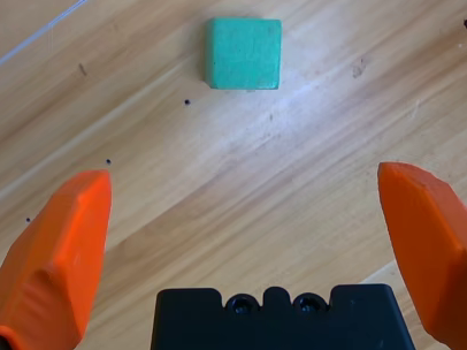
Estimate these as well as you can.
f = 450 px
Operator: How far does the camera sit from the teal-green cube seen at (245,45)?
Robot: 26.0 centimeters
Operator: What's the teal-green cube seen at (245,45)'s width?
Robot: 4.2 centimeters
